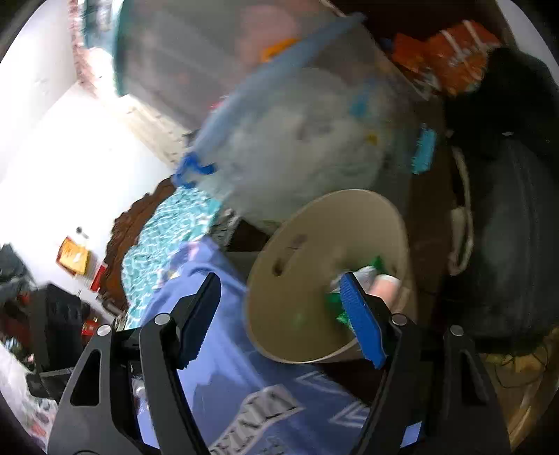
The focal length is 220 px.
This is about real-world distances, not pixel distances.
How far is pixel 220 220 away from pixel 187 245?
123 mm

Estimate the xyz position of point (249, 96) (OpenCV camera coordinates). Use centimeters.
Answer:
(-3.1, -13.7, 20.1)

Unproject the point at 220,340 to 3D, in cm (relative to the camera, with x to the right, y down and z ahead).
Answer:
(-7.1, 13.9, 22.8)

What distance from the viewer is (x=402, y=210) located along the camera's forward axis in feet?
1.352

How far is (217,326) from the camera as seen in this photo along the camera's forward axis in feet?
0.826

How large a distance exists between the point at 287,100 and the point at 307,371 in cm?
29.5

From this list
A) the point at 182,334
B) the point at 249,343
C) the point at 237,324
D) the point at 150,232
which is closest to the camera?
the point at 182,334

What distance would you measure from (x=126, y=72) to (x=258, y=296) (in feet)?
1.723

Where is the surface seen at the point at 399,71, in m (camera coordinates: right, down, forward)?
(0.417, -0.530, 0.515)

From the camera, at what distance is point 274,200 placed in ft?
1.245

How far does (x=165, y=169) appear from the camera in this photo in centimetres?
227.2

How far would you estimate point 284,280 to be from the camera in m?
0.327

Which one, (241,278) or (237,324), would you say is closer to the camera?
(237,324)

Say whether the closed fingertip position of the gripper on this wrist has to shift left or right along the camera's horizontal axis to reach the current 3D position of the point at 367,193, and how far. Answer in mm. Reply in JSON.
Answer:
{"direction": "right", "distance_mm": 99}

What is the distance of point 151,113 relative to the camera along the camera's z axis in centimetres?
145.7

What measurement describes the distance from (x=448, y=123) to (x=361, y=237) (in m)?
0.485

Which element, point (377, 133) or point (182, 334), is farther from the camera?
point (377, 133)

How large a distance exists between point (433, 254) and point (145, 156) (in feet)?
9.010

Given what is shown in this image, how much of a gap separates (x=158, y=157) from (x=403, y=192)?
102.06 inches

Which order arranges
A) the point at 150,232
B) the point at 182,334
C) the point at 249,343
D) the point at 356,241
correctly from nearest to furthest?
the point at 182,334, the point at 249,343, the point at 356,241, the point at 150,232

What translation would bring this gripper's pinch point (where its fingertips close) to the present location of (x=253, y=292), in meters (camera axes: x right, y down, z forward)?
(-0.036, 0.056, 0.158)

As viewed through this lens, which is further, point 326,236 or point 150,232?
point 150,232

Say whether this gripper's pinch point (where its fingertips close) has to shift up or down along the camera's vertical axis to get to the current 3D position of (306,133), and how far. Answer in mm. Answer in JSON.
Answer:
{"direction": "up", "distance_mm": 146}

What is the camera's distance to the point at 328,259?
347mm

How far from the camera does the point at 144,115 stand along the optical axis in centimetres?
154.1

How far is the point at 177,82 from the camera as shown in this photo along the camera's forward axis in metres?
0.301

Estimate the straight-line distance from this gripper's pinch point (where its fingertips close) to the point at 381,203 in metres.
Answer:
0.147
